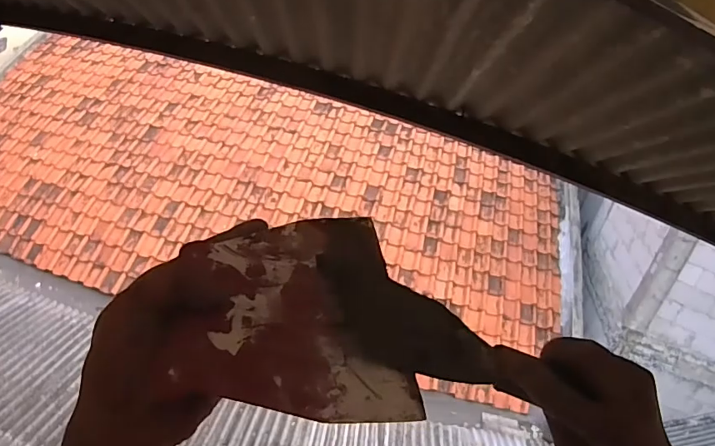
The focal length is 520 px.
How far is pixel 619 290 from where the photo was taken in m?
4.760

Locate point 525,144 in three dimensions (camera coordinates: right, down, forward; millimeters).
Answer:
(432, -204, 1265)

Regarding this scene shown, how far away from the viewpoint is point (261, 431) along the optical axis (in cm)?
310.6

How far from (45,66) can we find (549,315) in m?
6.604

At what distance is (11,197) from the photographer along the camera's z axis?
13.551 ft

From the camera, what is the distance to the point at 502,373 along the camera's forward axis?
0.924 feet

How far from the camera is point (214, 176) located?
4.748 m

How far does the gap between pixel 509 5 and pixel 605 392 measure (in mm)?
542

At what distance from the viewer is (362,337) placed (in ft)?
0.862

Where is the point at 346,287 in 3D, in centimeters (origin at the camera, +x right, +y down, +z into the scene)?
(-0.7, 3.8, 29.8)

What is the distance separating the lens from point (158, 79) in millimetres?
5584

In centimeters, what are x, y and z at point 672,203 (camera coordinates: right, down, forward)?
(85.4, -6.6, 120.9)

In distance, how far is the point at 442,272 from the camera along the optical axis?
464.9 cm

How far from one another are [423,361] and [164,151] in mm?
5147

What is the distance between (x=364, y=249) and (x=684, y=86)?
1.988ft

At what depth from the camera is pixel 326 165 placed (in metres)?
5.129
